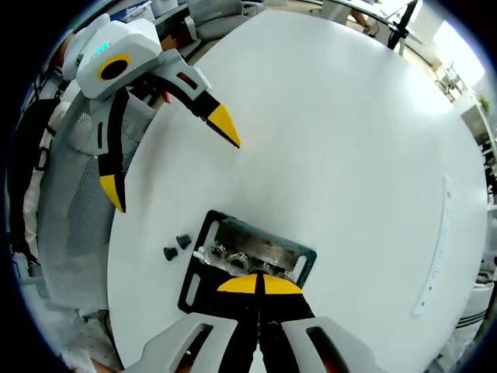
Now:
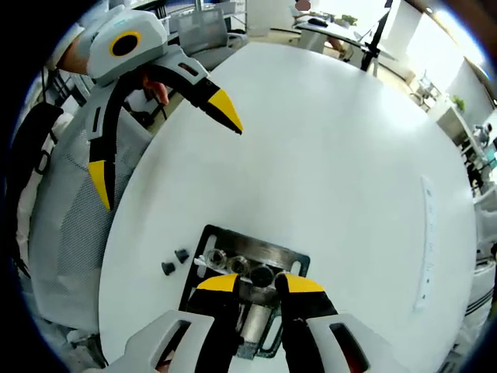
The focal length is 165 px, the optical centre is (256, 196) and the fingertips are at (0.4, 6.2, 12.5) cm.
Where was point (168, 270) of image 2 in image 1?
[170, 255]
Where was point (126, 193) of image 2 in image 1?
[129, 174]
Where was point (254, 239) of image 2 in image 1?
[258, 233]
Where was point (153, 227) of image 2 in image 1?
[156, 211]
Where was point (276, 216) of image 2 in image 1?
[285, 205]
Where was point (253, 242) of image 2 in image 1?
[256, 238]
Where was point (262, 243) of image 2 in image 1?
[265, 240]
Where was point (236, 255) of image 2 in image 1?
[236, 251]
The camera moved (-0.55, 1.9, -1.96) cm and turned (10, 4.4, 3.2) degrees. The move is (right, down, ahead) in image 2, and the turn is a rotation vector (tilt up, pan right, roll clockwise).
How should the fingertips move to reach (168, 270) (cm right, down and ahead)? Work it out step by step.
In image 1: (170, 255)
Lens distortion: large, but it has little effect on this depth
With the camera's turn undone = (170, 255) rotated by (-10, -4.4, -3.2) degrees = (149, 300)
Shift in y = 300 - 270 = 30 px
Pixels from centre = 300 - 196 = 104 px
Depth = (focal length * move down - pixels from centre * move ahead) / shift = (165 * 1.9 - 104 * (-1.96)) / 30 = (313.5 - (-203.84)) / 30 = 517.34 / 30 = 17.2 cm
Right of the camera: about -11.1 cm
Down from the camera: about 9.2 cm
From the fingertips = (right, down, depth) - fingertips = (-11.1, 9.2, 17.2) - (0.4, 6.2, 12.5) = (-11.5, 3.0, 4.7) cm
Is that point where the fingertips would close? no
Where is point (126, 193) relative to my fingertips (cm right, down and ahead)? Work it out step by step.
In image 1: (129, 174)
Lens distortion: too large to triangulate
Estimated depth: about 22.0 cm
Right of the camera: about -22.6 cm
Down from the camera: about -0.5 cm
From the fingertips = (right, down, depth) - fingertips = (-22.6, -0.5, 22.0) - (0.4, 6.2, 12.5) = (-23.0, -6.7, 9.5) cm
Is that point where the fingertips would close? no
